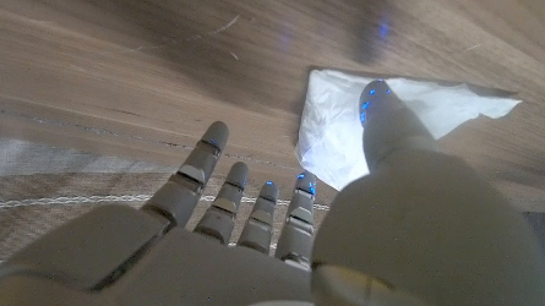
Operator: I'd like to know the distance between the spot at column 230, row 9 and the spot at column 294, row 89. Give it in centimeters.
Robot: 7.2 cm.
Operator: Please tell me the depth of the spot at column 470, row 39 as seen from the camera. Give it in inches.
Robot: 4.5 in.
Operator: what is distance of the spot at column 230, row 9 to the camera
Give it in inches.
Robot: 4.6 in.
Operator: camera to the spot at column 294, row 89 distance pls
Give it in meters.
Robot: 0.180 m.
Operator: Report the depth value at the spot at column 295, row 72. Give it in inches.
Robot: 6.3 in.
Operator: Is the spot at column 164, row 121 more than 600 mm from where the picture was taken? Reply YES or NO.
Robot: NO.
